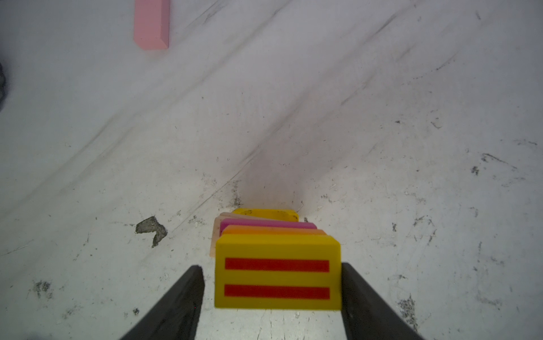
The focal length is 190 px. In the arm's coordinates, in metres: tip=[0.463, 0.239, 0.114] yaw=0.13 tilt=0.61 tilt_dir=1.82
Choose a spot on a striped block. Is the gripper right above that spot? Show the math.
Striped block: at (281, 272)
Going straight down, the gripper lands at: (266, 273)
Offset right in the image ≈ 0.008 m
Offset up in the image ≈ 0.004 m
Image right, in the arm's axes = (cos(yaw), sin(yaw)) = (cos(0.13), sin(0.13)) = (0.992, 0.130)
Image up, in the arm's axes = (-sin(yaw), cos(yaw)) = (-0.130, 0.992)
Move = offset right × image right + offset up × image up = 0.008 × (0.992, 0.130) + 0.004 × (-0.130, 0.992) = (0.007, 0.005) m
Target = tip + move = (0.463, 0.239) + (0.007, 0.005) = (0.470, 0.244) m
Distance to move = √(0.007² + 0.005²) = 0.009 m
Lined up (within 0.02 m)? 0.009 < 0.02, so yes
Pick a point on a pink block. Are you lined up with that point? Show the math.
Pink block: at (151, 13)
Going straight down, the gripper lands at: (266, 273)
Offset right in the image ≈ -0.125 m
Offset up in the image ≈ 0.208 m
Image right, in the arm's axes = (cos(yaw), sin(yaw)) = (cos(0.13), sin(0.13)) = (0.992, 0.130)
Image up, in the arm's axes = (-sin(yaw), cos(yaw)) = (-0.130, 0.992)
Move = offset right × image right + offset up × image up = -0.125 × (0.992, 0.130) + 0.208 × (-0.130, 0.992) = (-0.151, 0.190) m
Target = tip + move = (0.463, 0.239) + (-0.151, 0.190) = (0.312, 0.429) m
Distance to move = √((-0.151)² + 0.190²) = 0.243 m
Lined up (within 0.02 m)? 0.243 ≥ 0.02, so no
